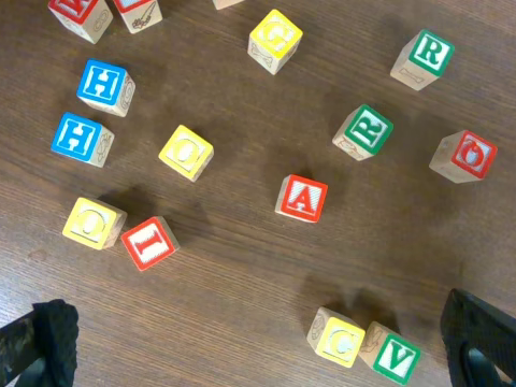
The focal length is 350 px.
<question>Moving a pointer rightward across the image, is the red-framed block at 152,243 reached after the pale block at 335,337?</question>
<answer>no</answer>
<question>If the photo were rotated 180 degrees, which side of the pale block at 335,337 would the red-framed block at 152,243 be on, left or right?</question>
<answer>right</answer>
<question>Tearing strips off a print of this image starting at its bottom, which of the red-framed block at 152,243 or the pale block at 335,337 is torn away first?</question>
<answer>the pale block</answer>
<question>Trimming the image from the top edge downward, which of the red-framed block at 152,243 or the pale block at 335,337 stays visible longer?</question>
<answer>the pale block</answer>
